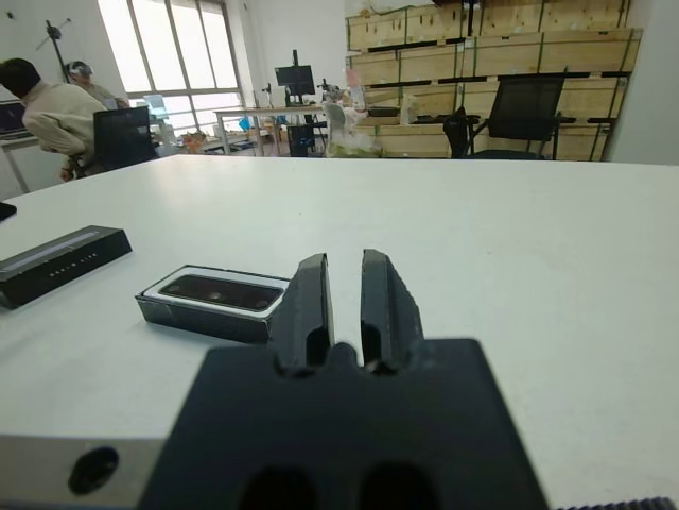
How far does the spot at [532, 323] lie from the point of view of this shot? Report lengths in metres. Tell me briefly. -> The spot at [532, 323] sits about 0.20 m away.
Find the real distance, not the image one, between the box located at [216, 302] and the seated person located at [55, 111]. Report lengths in metres. Tell me briefly. -> They're about 2.33 m apart.
Does the seated person located at [55, 111] fall at a range of less than 1 m from the camera? -> no
Okay, the box located at [216, 302] versus the spot at [616, 143]: which one's closer to the camera? Tell me briefly. -> The nearer one is the box located at [216, 302].
What distance separates the spot at [151, 61] from the spot at [616, 143]? Report lengths in metres. Tell me briefly. -> Best guess: 4.40 m.
What's the distance from my viewpoint to the spot at [151, 61]? Report lengths in metres. Tell me briefly. -> Close to 3.40 m.
I'd like the distance from the camera to the spot at [201, 359]. Report lengths in metres. Tell me briefly. -> I'd say 0.19 m.
